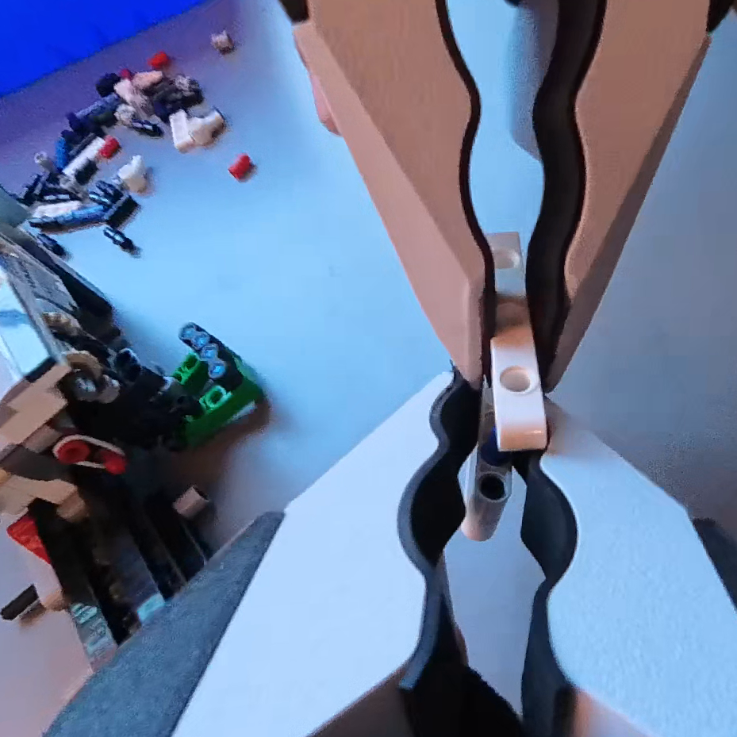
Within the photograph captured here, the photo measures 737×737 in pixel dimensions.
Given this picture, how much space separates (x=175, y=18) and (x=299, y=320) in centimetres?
24.8

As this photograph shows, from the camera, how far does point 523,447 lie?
10.7 centimetres

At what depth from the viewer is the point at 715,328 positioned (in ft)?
0.556

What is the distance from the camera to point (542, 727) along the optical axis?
7.3 cm

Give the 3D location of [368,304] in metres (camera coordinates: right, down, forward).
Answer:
(0.004, -0.019, 0.232)

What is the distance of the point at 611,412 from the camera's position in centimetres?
17.0

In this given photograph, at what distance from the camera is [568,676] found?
64 mm

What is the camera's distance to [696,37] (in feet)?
0.330

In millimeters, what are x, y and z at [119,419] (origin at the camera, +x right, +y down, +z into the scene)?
(-69, 18, 206)

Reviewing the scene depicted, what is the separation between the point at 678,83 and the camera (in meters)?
0.102

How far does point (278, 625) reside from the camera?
7.8 centimetres

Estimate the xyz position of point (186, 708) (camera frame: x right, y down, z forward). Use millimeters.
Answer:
(-19, 37, 69)

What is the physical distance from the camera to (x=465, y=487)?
125 millimetres
